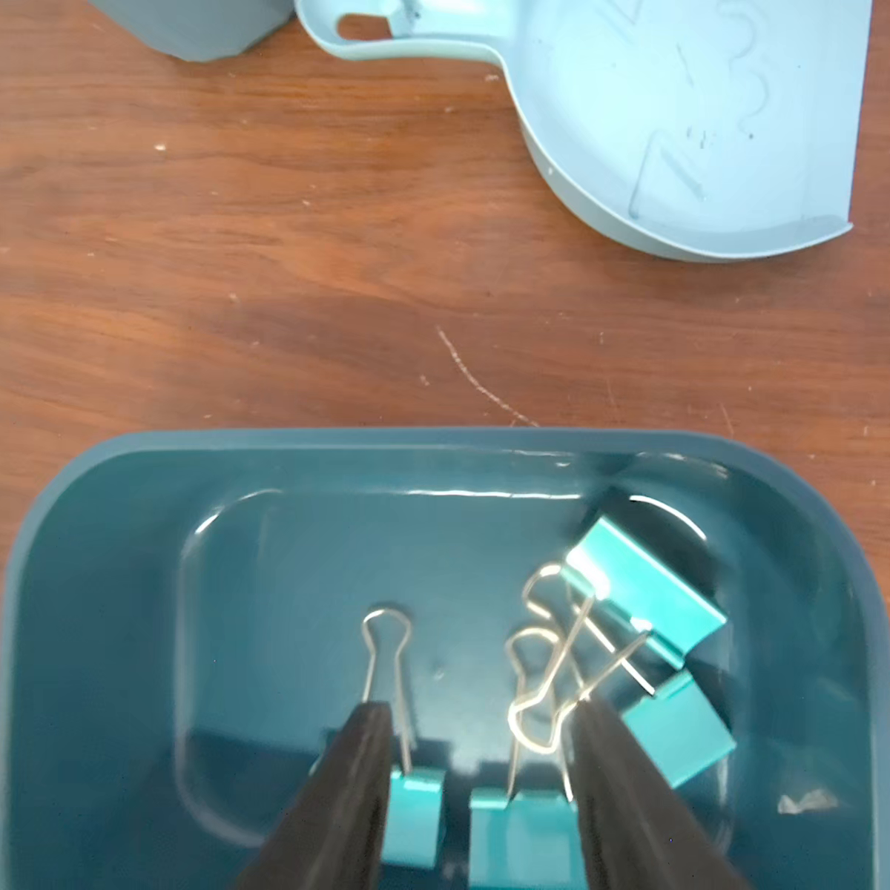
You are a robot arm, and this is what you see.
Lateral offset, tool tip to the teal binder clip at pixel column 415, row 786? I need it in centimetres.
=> Left: 1.4 cm.
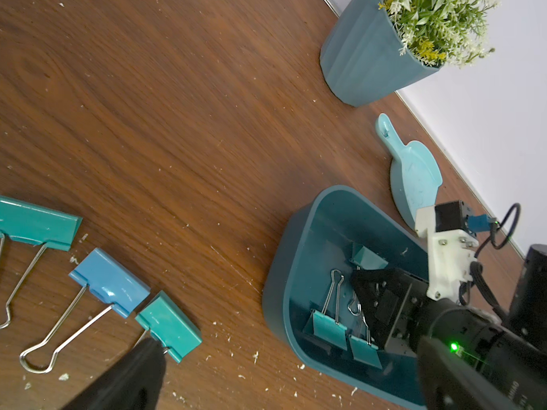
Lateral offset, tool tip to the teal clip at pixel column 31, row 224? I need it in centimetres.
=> Left: 17.8 cm.
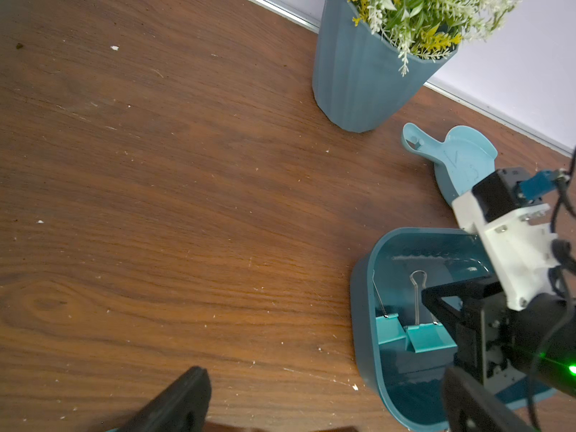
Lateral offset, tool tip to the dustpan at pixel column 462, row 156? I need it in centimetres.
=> Right: 22.1 cm.
